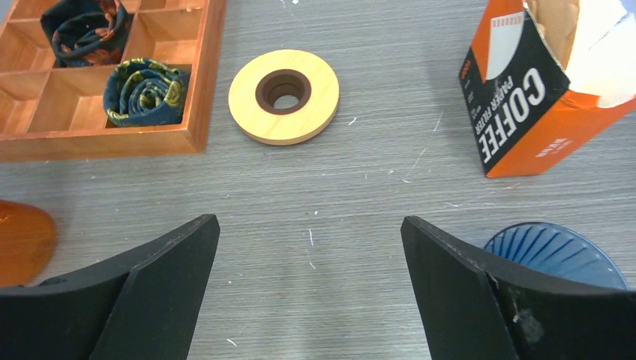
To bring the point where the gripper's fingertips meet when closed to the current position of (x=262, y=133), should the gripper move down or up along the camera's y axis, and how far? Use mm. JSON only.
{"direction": "up", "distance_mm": 70}

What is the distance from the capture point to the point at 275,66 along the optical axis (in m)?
0.364

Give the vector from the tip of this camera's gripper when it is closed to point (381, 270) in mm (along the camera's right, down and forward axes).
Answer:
(64, 60, 144)

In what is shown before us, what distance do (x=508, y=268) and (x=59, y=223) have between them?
1.328 feet

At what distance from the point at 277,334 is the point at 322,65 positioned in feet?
0.909

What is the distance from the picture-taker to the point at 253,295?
0.960 ft

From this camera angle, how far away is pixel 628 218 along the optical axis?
0.294 meters

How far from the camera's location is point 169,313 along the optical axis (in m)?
0.102

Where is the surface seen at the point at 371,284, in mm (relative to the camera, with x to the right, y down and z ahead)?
(51, 90, 289)

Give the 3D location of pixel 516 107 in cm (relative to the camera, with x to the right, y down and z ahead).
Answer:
(16.1, -6.1, 25.6)

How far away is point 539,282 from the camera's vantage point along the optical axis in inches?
2.85

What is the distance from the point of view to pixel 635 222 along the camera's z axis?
11.52 inches

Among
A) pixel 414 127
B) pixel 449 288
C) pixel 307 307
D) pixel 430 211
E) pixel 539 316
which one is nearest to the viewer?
pixel 539 316

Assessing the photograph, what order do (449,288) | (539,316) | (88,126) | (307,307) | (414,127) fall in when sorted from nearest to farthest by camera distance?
(539,316)
(449,288)
(307,307)
(414,127)
(88,126)

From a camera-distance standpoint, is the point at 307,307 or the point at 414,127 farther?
the point at 414,127

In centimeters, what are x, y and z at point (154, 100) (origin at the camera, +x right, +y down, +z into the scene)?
(-17.5, -9.1, 35.2)

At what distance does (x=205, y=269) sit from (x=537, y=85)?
24.8 centimetres

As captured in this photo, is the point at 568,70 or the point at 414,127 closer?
the point at 568,70

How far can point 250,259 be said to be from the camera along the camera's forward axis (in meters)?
0.306

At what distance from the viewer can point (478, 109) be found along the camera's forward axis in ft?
1.064

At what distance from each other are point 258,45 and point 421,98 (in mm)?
215

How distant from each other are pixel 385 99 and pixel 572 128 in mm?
182

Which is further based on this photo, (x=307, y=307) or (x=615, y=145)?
(x=615, y=145)

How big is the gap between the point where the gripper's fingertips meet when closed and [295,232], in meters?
0.167

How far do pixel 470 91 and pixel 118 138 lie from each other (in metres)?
0.368

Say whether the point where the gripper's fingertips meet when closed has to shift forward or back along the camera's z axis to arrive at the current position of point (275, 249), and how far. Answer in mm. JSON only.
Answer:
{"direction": "forward", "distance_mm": 159}

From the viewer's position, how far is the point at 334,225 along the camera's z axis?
313mm
